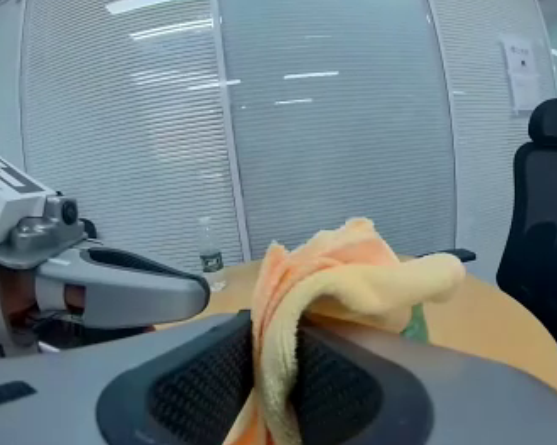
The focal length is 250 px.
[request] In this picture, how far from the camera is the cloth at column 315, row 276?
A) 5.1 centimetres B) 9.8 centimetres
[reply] B
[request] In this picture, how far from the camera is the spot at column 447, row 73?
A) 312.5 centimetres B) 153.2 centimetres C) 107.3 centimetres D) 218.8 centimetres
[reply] C
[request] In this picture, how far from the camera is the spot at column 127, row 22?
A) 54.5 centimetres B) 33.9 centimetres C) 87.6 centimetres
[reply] C
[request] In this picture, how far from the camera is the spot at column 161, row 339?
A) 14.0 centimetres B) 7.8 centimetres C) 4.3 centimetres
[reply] B
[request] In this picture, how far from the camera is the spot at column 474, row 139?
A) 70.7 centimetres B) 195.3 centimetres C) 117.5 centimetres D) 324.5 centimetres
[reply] C
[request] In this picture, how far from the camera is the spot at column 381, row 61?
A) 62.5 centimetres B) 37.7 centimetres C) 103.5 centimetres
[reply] C
